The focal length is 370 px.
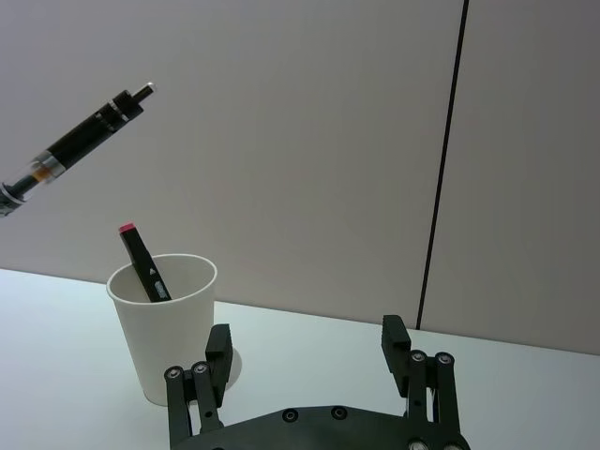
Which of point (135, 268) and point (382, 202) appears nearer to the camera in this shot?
point (135, 268)

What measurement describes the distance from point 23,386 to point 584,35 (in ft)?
1.912

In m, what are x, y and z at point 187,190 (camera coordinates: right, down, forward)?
(-0.132, -0.042, 0.444)

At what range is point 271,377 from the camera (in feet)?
1.185

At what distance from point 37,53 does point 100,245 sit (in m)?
0.242

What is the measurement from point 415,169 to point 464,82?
8.8cm

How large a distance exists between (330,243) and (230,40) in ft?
0.781

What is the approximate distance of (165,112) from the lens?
0.413m

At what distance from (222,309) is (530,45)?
42.1cm

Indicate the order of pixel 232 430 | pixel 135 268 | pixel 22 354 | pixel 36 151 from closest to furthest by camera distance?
pixel 232 430, pixel 135 268, pixel 22 354, pixel 36 151

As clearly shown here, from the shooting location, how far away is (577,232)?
1.155 feet

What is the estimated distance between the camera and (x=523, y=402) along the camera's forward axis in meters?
0.333

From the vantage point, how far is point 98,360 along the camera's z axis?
380 millimetres

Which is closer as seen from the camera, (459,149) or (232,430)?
(232,430)

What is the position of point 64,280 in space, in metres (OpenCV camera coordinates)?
(-0.330, 0.079, 0.519)

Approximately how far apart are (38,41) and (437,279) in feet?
1.713

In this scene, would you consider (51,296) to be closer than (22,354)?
No

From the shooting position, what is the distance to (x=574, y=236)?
0.354 m

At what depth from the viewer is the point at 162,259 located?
1.138ft

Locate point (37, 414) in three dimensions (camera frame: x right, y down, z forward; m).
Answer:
(-0.227, 0.166, 0.320)

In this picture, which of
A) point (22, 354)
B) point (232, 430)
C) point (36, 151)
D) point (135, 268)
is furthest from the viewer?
point (36, 151)

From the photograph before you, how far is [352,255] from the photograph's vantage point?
0.422m

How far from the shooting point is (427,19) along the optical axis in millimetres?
321
